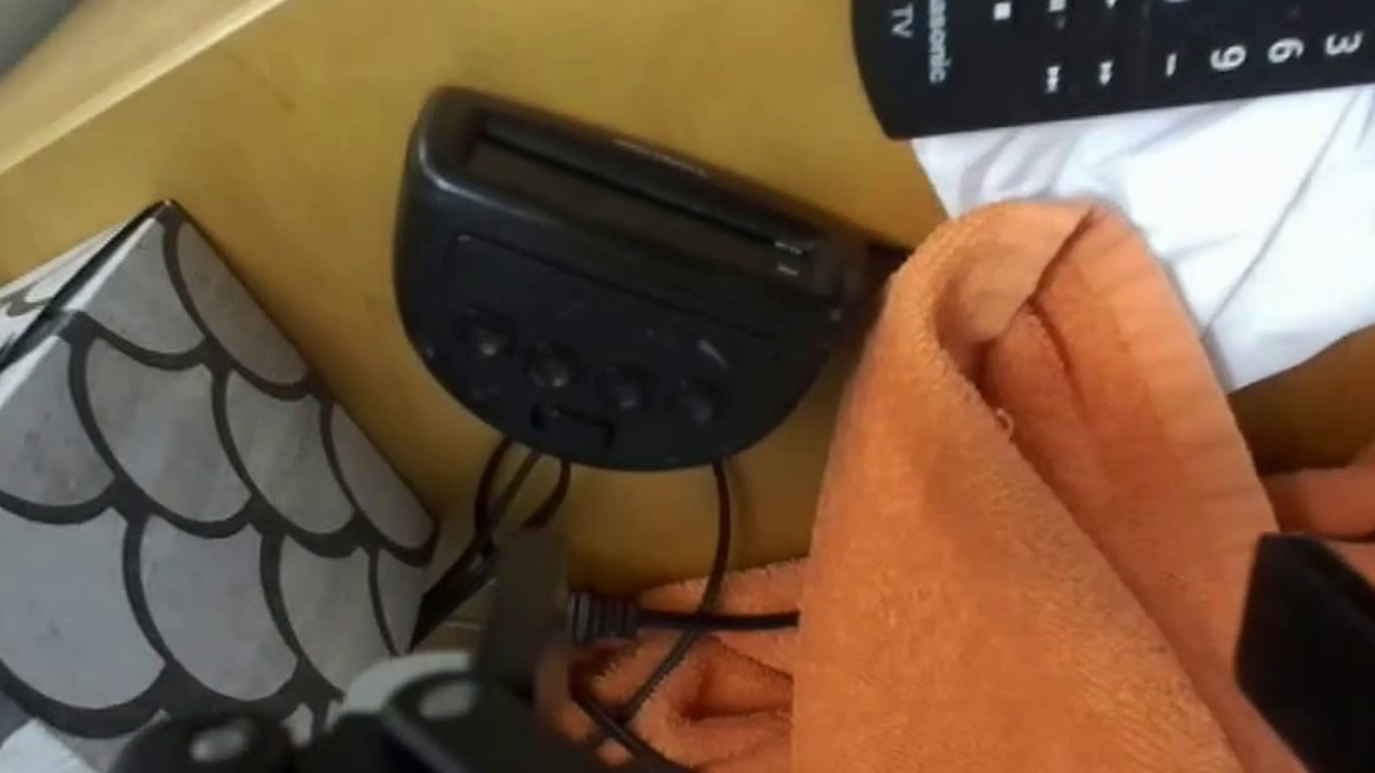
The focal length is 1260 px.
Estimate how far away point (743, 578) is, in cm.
34.4
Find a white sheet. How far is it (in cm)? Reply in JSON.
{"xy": [1305, 196], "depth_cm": 26.1}
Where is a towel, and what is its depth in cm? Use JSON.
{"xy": [1015, 641], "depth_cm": 26.6}
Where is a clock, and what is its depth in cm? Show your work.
Location: (626, 271)
Endpoints: (394, 229), (818, 377)
Size in pixels = sqrt((818 - 394)^2 + (377 - 229)^2) = 449 px
Actual size: about 9.3 cm
Distance = focal length * actual size / size in pixels = 1260 * 9.3 / 449 = 26.1 cm
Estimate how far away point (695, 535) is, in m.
0.346
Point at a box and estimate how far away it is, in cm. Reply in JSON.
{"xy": [124, 537], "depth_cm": 23.6}
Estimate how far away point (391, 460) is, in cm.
33.4
